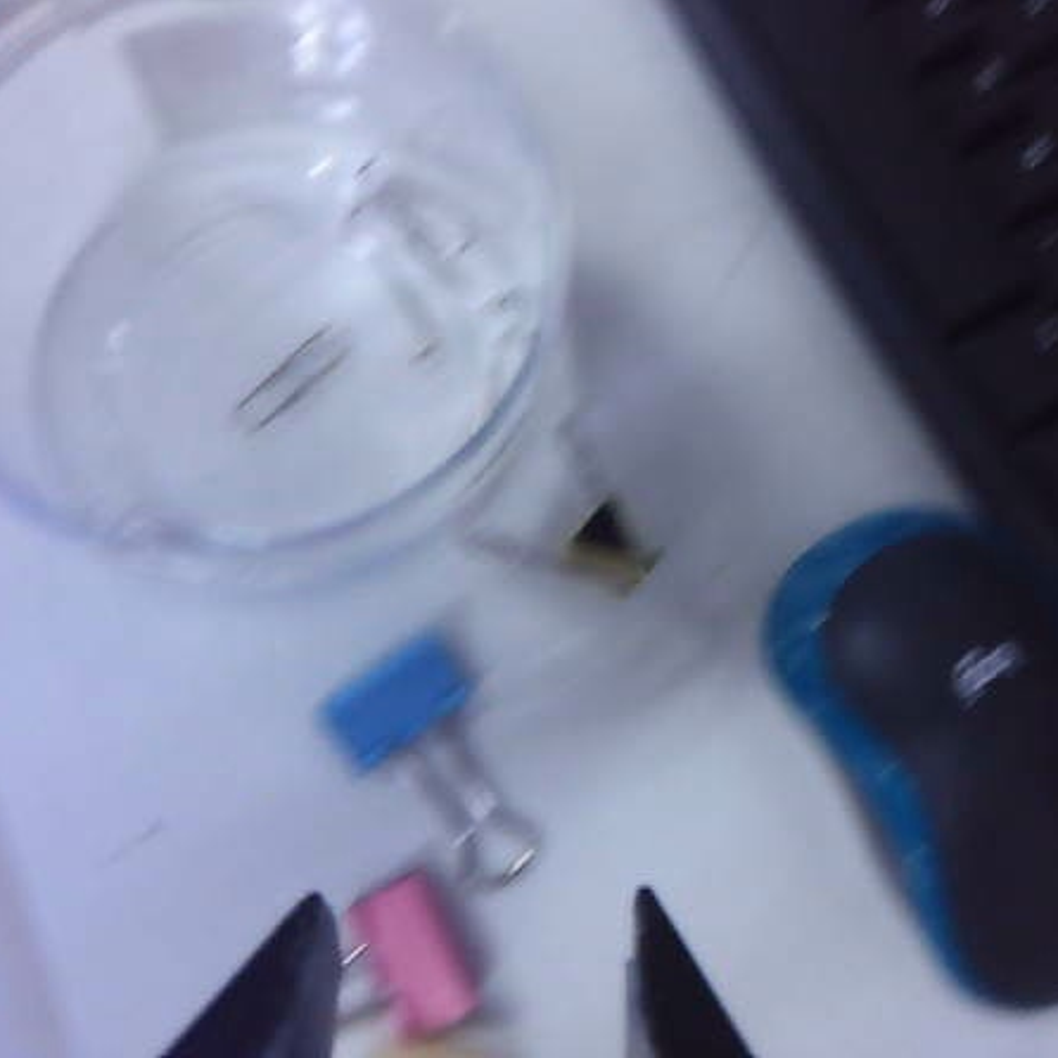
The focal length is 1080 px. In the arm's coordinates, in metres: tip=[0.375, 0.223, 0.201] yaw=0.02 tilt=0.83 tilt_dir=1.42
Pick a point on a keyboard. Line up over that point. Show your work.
Keyboard: pixel (1044, 134)
Going straight down, the gripper lands at: (437, 836)
Error right in the image ≈ 0.120 m
Error up in the image ≈ 0.146 m
Image right, in the arm's axes = (cos(yaw), sin(yaw)) = (cos(0.02), sin(0.02)) = (1.000, 0.020)
Image up, in the arm's axes = (-sin(yaw), cos(yaw)) = (-0.020, 1.000)
Move = error right · image right + error up · image up = 0.120 · (1.000, 0.020) + 0.146 · (-0.020, 1.000) = (0.117, 0.148) m
Goal = tip + move = (0.375, 0.223) + (0.117, 0.148) = (0.492, 0.371) m
Distance to move = √(0.117² + 0.148²) = 0.189 m
Lined up before the move (within 0.02 m)? 0.189 ≥ 0.02, so no
